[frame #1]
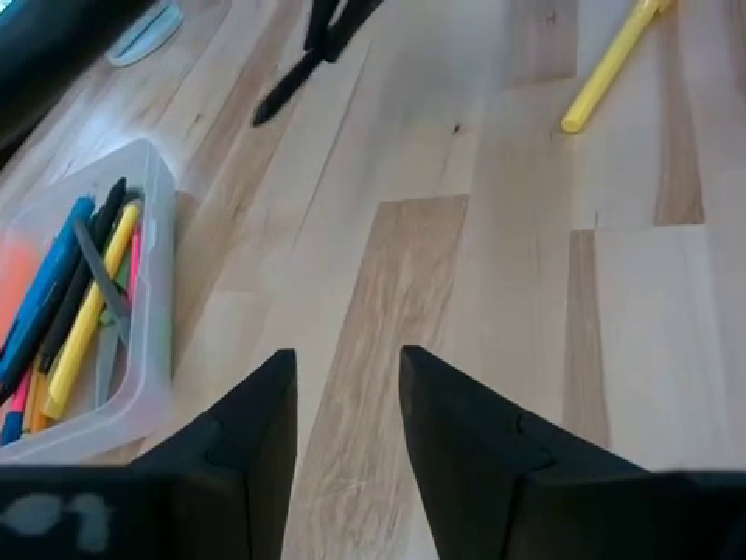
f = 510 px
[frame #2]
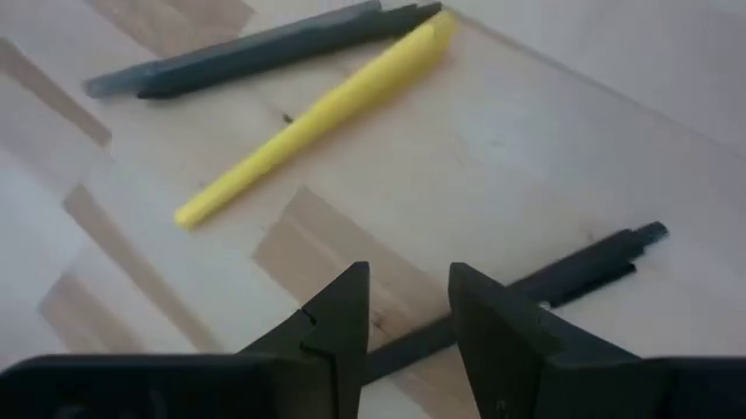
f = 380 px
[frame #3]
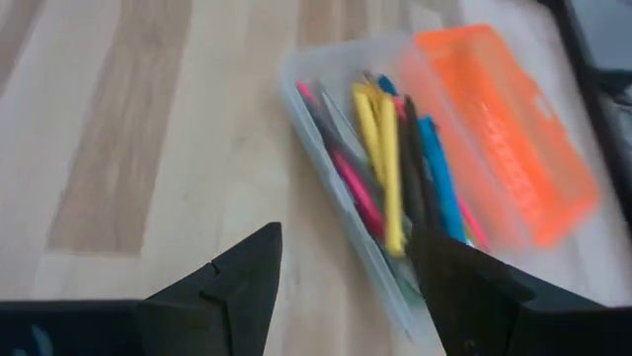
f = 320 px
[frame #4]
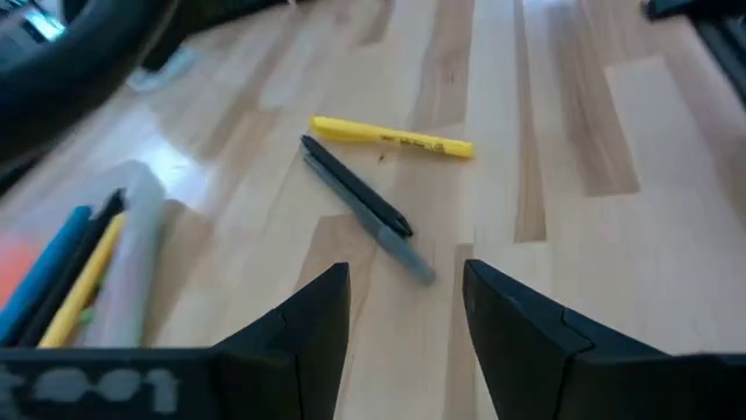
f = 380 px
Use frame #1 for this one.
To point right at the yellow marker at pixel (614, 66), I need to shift fourteen centimetres right and seven centimetres up.
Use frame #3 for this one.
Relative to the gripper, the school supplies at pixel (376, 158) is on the right.
